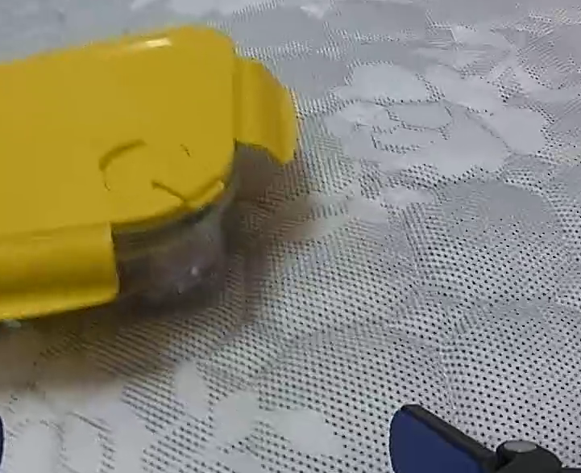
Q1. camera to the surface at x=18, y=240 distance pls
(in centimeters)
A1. 18.7

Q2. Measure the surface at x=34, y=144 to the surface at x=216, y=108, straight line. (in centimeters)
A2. 7.8

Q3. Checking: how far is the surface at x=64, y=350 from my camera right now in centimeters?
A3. 23.3

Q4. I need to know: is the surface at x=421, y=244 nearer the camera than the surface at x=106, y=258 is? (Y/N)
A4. N

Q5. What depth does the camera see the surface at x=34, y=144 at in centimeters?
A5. 23.2

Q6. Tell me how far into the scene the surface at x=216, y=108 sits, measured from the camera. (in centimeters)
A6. 22.9

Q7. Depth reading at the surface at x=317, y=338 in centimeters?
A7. 22.5

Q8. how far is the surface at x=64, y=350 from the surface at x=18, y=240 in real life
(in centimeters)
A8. 6.6

